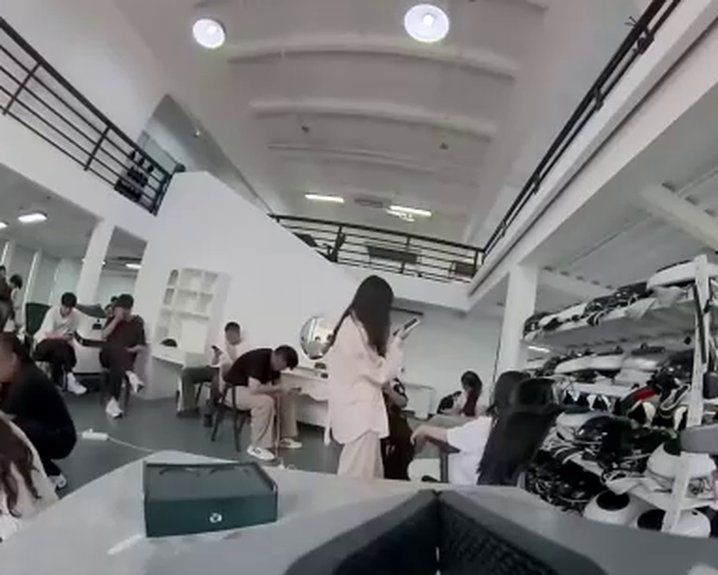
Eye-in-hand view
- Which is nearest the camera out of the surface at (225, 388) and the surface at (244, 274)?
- The surface at (225, 388)
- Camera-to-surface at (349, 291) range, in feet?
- 13.6 ft
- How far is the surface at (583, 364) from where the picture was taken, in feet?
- 4.7 ft
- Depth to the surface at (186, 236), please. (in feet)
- 15.1 ft
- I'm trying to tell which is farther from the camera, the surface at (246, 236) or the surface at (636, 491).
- The surface at (246, 236)
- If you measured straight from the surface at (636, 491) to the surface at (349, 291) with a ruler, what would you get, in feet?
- 12.6 ft
